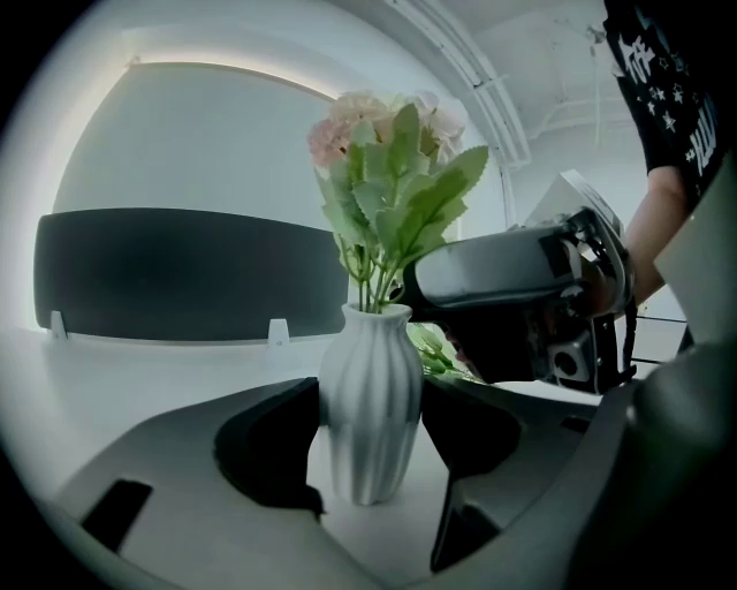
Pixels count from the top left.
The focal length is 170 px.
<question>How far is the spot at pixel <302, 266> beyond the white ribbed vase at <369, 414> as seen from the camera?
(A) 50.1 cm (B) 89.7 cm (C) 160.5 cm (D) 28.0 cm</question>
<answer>D</answer>
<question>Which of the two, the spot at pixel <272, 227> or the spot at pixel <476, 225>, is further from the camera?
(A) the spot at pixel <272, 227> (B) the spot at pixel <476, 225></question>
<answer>B</answer>
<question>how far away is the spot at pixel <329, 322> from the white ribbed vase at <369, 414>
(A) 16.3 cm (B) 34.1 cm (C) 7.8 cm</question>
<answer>B</answer>
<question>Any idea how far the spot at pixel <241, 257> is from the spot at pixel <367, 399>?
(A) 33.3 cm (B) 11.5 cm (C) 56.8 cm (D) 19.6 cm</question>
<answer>A</answer>
